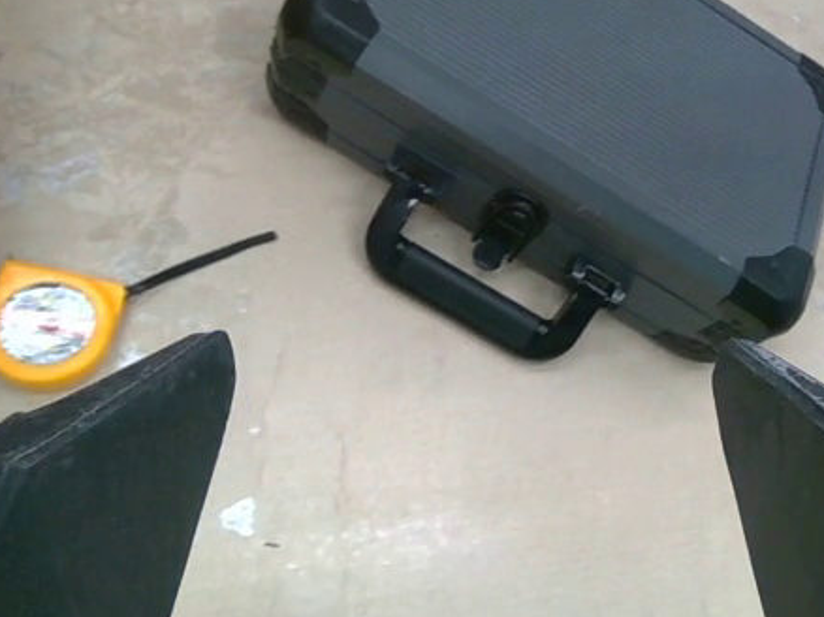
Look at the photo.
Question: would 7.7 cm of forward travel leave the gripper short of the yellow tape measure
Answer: yes

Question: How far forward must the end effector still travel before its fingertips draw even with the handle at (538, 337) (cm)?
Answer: 18.1

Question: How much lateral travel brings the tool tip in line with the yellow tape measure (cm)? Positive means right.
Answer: -21.1

